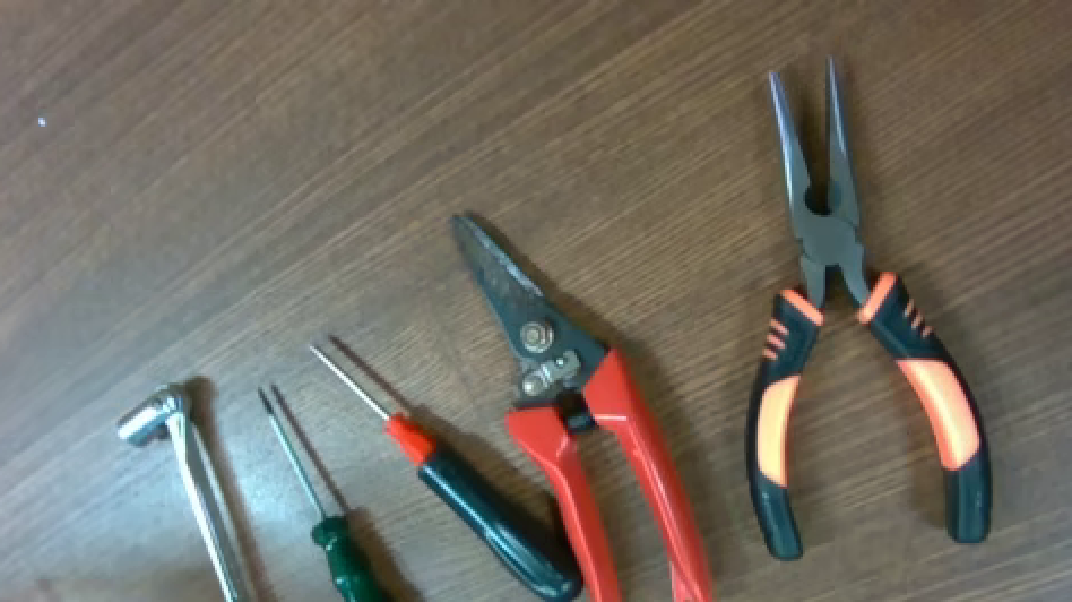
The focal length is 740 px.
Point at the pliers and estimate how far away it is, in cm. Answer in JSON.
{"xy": [577, 394], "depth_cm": 26.9}
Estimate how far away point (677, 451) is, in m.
0.271
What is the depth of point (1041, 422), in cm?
23.6
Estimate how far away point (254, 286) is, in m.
0.320
